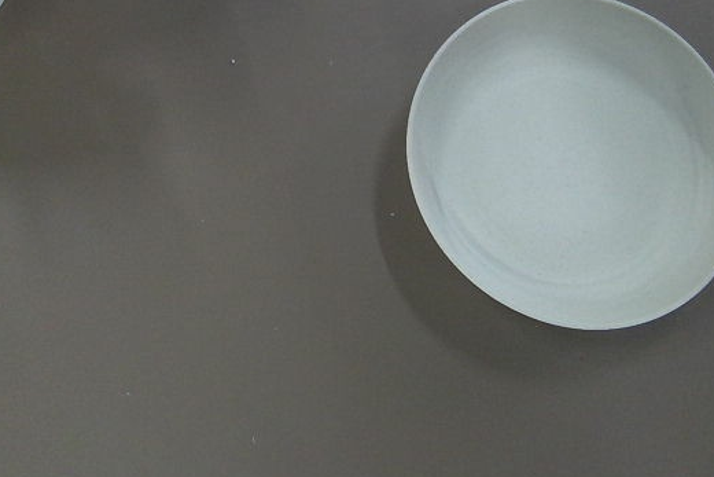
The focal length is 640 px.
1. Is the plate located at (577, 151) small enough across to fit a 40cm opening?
yep
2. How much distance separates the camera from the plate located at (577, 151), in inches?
about 15.5in
